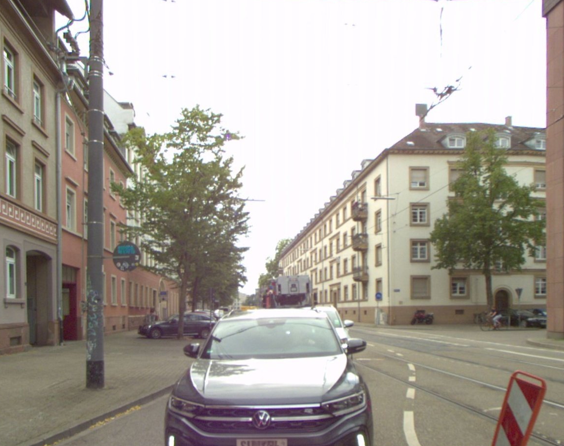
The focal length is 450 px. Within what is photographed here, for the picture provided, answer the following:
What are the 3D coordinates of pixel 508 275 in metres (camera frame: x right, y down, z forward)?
(19.67, 4.87, 40.64)

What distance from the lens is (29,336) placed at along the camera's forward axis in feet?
47.9

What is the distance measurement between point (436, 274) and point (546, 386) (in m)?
31.9

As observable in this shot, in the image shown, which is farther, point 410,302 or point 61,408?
point 410,302

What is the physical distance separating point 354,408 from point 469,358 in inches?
483

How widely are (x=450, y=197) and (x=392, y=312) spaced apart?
36.5 ft

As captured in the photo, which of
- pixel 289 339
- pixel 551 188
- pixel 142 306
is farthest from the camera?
pixel 142 306

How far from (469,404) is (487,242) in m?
28.7

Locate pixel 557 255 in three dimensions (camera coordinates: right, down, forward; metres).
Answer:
(11.97, 1.60, 20.66)

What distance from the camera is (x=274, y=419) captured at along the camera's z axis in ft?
10.6

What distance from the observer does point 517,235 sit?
3465cm

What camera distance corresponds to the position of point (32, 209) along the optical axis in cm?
1589

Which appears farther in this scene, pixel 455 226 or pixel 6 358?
pixel 455 226

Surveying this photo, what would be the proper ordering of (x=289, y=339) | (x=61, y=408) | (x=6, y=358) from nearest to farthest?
1. (x=289, y=339)
2. (x=61, y=408)
3. (x=6, y=358)

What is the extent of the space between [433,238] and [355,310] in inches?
658

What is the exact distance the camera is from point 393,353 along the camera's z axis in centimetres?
1558

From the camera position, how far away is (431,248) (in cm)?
4025

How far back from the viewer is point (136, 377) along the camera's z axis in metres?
9.91

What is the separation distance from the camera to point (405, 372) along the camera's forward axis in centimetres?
1070

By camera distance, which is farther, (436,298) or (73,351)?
(436,298)

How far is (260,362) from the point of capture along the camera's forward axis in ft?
17.9

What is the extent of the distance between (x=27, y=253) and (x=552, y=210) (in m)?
21.9

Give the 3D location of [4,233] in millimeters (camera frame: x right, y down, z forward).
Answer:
(-8846, 338, 13699)
